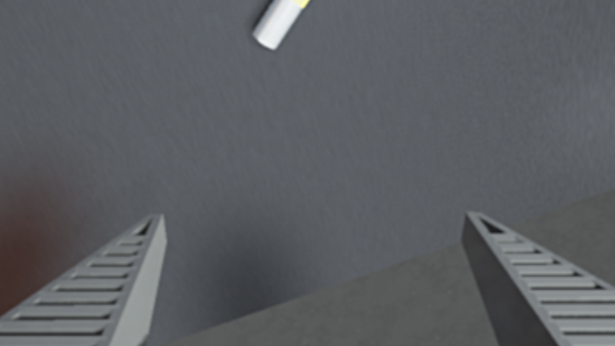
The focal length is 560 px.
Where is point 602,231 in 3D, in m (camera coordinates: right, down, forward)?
(0.859, 0.167, 1.734)

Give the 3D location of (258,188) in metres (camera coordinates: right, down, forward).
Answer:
(-0.040, 0.012, 0.436)

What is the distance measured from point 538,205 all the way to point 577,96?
104 mm

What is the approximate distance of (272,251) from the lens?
472mm

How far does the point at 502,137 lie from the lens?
1.526 ft

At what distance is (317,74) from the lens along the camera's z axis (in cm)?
39.7

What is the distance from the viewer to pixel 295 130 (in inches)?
16.42

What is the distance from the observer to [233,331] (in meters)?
1.608

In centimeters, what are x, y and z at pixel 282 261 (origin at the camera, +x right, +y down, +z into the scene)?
(-2.2, 7.4, 48.0)

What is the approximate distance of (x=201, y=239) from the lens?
1.473 ft

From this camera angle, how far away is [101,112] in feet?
1.225

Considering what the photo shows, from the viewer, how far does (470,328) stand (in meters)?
1.830

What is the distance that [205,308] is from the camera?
1.601 feet

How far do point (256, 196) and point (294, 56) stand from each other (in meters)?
0.118
